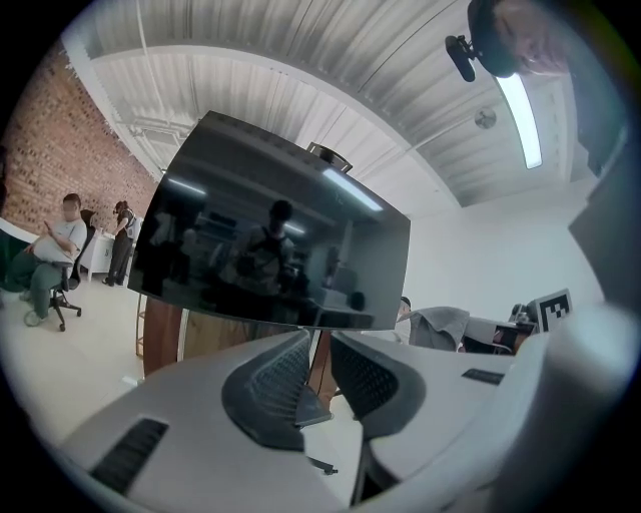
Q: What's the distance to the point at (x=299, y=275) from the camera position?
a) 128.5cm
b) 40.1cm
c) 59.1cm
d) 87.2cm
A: c
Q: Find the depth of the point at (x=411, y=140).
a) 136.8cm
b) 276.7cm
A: a
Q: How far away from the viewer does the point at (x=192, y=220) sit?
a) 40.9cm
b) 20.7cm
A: a
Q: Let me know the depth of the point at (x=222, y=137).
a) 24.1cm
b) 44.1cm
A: b
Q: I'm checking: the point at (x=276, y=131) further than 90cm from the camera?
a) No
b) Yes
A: b
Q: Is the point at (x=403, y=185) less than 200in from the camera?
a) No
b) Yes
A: b
